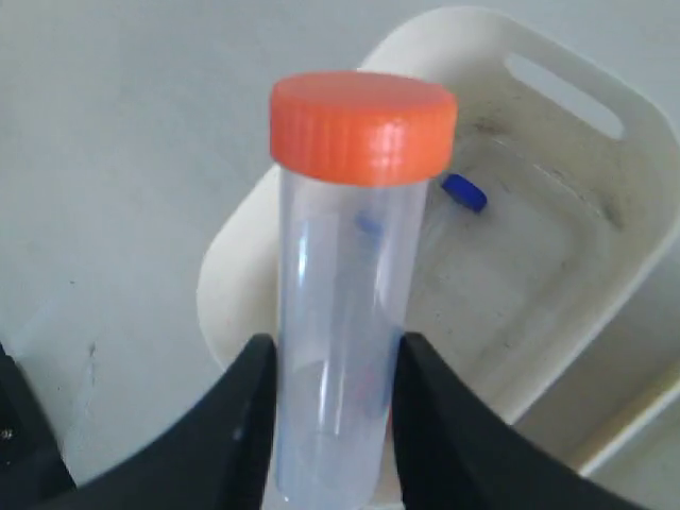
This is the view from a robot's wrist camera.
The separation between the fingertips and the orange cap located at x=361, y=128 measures 0.063 meters.
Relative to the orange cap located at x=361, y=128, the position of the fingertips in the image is lower.
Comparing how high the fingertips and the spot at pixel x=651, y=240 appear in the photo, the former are lower.
